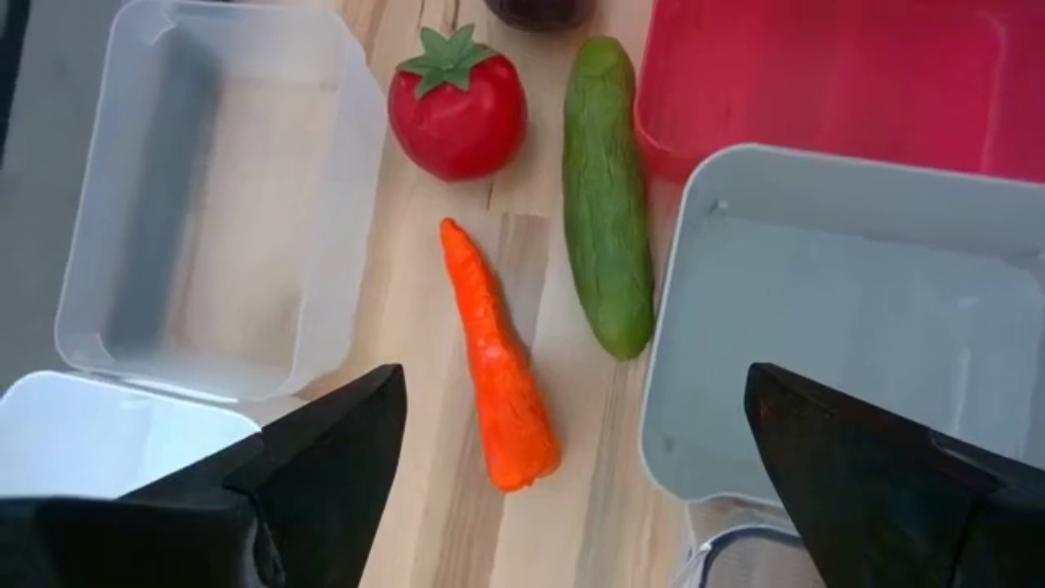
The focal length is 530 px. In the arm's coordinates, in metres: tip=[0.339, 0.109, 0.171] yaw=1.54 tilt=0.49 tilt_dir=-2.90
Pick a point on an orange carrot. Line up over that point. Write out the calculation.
Orange carrot: pixel (497, 368)
Spot straight below the gripper: (595, 376)
Error right in the picture ≈ -0.047 m
Error up in the picture ≈ 0.005 m
Picture right, in the arm's axes = (cos(yaw), sin(yaw)) = (cos(1.54), sin(1.54)) = (0.031, 1.000)
Picture up, in the arm's axes = (-sin(yaw), cos(yaw)) = (-1.000, 0.031)
Move = error right × picture right + error up × picture up = -0.047 × (0.031, 1.000) + 0.005 × (-1.000, 0.031) = (-0.006, -0.047) m
New position = tip + move = (0.339, 0.109) + (-0.006, -0.047) = (0.333, 0.062) m
Length of the move = √((-0.006)² + (-0.047)²) = 0.047 m
Lined up before moving (within 0.02 m)? 0.047 ≥ 0.02, so no
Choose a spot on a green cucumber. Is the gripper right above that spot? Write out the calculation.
Green cucumber: pixel (604, 195)
Spot straight below the gripper: (595, 376)
Error right in the picture ≈ 0.006 m
Error up in the picture ≈ 0.084 m
Picture right, in the arm's axes = (cos(yaw), sin(yaw)) = (cos(1.54), sin(1.54)) = (0.031, 1.000)
Picture up, in the arm's axes = (-sin(yaw), cos(yaw)) = (-1.000, 0.031)
Move = error right × picture right + error up × picture up = 0.006 × (0.031, 1.000) + 0.084 × (-1.000, 0.031) = (-0.084, 0.009) m
New position = tip + move = (0.339, 0.109) + (-0.084, 0.009) = (0.255, 0.118) m
Length of the move = √((-0.084)² + 0.009²) = 0.084 m
Lined up (within 0.02 m)? 0.084 ≥ 0.02, so no
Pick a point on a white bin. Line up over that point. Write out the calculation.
White bin: pixel (98, 433)
Spot straight below the gripper: (595, 376)
Error right in the picture ≈ -0.249 m
Error up in the picture ≈ -0.030 m
Picture right, in the arm's axes = (cos(yaw), sin(yaw)) = (cos(1.54), sin(1.54)) = (0.031, 1.000)
Picture up, in the arm's axes = (-sin(yaw), cos(yaw)) = (-1.000, 0.031)
Move = error right × picture right + error up × picture up = -0.249 × (0.031, 1.000) + (-0.030) × (-1.000, 0.031) = (0.022, -0.250) m
New position = tip + move = (0.339, 0.109) + (0.022, -0.250) = (0.361, -0.141) m
Length of the move = √(0.022² + (-0.250)²) = 0.251 m
Lined up before moving (within 0.02 m)? 0.251 ≥ 0.02, so no
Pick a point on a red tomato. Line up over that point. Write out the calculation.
Red tomato: pixel (458, 111)
Spot straight below the gripper: (595, 376)
Error right in the picture ≈ -0.059 m
Error up in the picture ≈ 0.119 m
Picture right, in the arm's axes = (cos(yaw), sin(yaw)) = (cos(1.54), sin(1.54)) = (0.031, 1.000)
Picture up, in the arm's axes = (-sin(yaw), cos(yaw)) = (-1.000, 0.031)
Move = error right × picture right + error up × picture up = -0.059 × (0.031, 1.000) + 0.119 × (-1.000, 0.031) = (-0.121, -0.055) m
New position = tip + move = (0.339, 0.109) + (-0.121, -0.055) = (0.218, 0.054) m
Length of the move = √((-0.121)² + (-0.055)²) = 0.133 m
Lined up before moving (within 0.02 m)? 0.133 ≥ 0.02, so no
